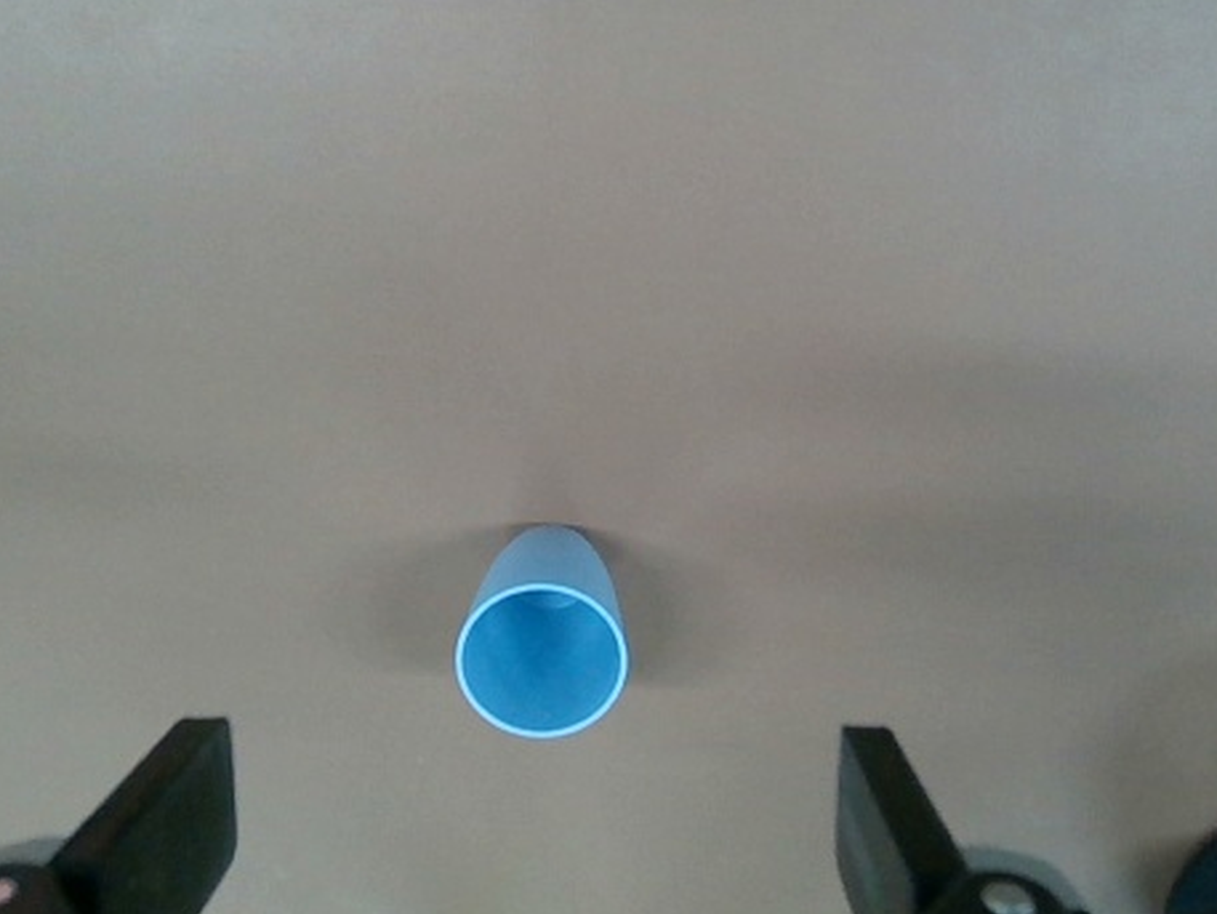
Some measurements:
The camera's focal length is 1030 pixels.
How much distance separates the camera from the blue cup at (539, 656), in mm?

Approximately 544 millimeters.

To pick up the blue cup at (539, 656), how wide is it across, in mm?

Approximately 80 millimeters.

